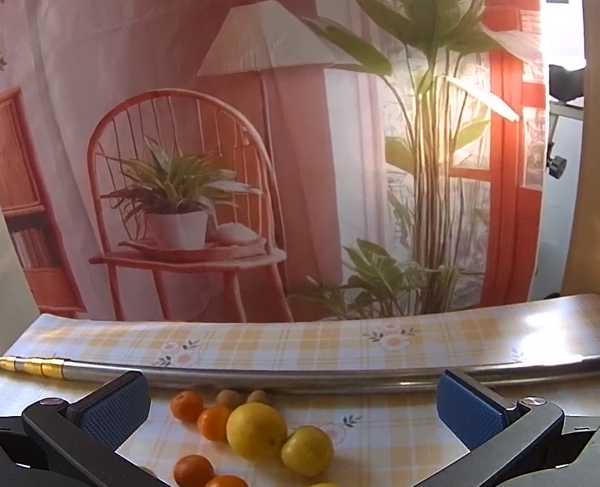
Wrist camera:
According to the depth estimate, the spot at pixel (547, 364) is 0.404 m from the camera.
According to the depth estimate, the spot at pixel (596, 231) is 0.549 m from the camera.
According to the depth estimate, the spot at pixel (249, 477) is 0.364 m from the camera.
